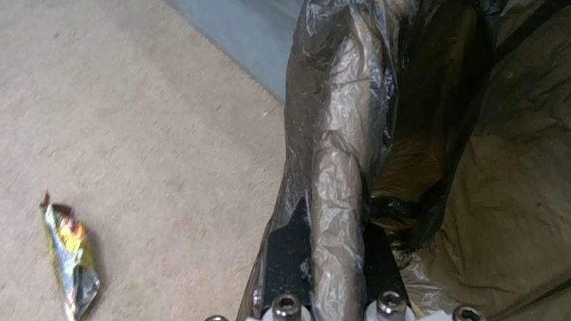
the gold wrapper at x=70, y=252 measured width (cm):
5.9
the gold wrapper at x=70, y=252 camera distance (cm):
57.6
